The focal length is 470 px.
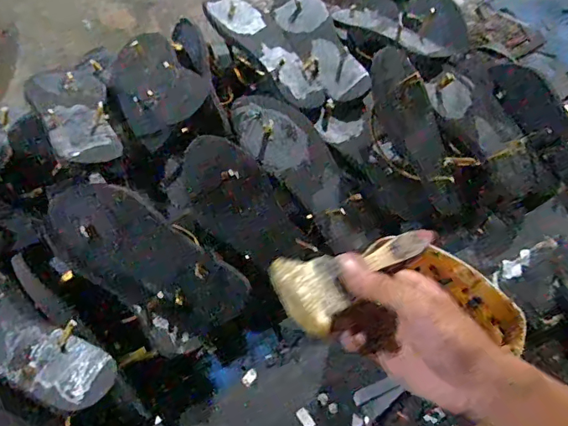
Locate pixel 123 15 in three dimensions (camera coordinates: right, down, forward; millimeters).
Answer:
(-283, -348, 830)

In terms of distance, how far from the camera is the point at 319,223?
0.600 meters

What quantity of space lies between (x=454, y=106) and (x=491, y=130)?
0.218 feet

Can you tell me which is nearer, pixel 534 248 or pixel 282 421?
pixel 282 421

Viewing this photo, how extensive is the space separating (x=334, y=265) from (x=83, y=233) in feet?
1.082

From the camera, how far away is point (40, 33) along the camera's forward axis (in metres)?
0.810

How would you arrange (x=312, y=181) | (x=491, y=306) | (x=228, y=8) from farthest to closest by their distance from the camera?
(x=228, y=8) → (x=312, y=181) → (x=491, y=306)

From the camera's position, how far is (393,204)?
0.629 m

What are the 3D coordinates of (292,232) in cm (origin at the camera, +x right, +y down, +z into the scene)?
(1.1, 2.5, 58.8)

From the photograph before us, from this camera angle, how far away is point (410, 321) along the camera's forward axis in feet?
1.054

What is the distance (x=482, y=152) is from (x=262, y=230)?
32.5 cm

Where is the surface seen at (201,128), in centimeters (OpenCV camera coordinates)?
(-10.2, -10.4, 58.3)

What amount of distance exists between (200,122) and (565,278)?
511 mm

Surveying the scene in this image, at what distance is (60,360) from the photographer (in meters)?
0.467

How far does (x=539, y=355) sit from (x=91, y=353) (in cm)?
52.2

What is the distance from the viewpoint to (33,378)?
0.445 meters

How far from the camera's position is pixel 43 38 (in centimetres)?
80.4

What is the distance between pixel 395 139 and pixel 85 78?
1.414 feet

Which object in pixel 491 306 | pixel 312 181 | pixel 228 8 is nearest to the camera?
pixel 491 306

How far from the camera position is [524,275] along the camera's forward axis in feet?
2.028

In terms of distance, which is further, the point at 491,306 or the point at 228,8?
the point at 228,8

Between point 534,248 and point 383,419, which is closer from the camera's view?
point 383,419

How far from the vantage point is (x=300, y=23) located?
715mm
